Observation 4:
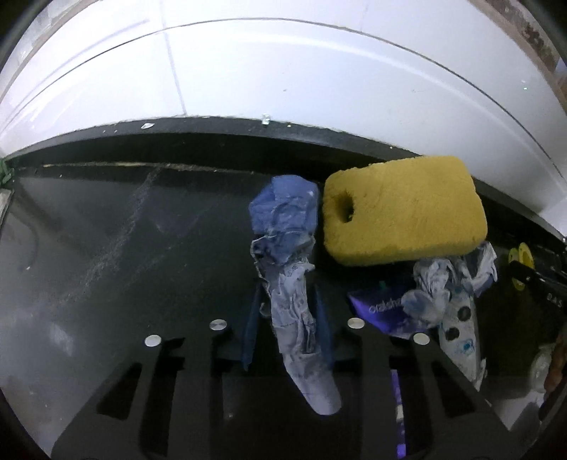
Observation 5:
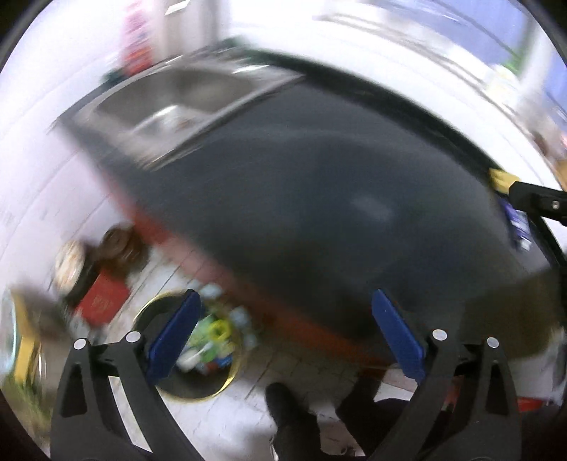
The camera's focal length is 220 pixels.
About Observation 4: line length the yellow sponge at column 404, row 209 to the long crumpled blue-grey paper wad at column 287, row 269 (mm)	73
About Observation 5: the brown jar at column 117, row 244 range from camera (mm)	748
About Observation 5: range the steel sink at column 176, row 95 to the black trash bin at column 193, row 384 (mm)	846
